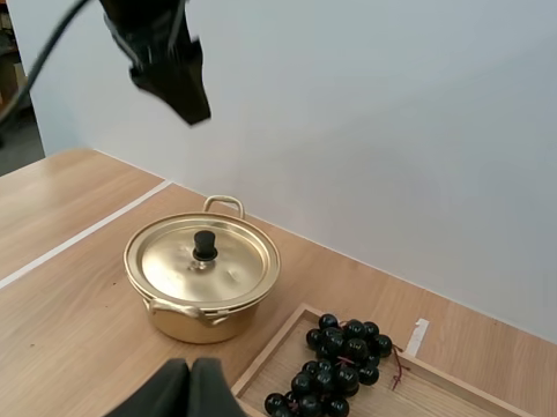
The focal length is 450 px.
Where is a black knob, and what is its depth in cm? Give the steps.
Pixel: (206, 252)
Edge pixels: (205, 230), (205, 260)
Apparent span = 260 - 230 = 30 px
Real span: about 3.2 cm
Depth = focal length * real span / apparent span = 450 * 3.2 / 30 = 48.0 cm
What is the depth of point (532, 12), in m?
0.391
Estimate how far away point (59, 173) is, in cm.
75.3
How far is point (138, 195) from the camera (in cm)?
72.0
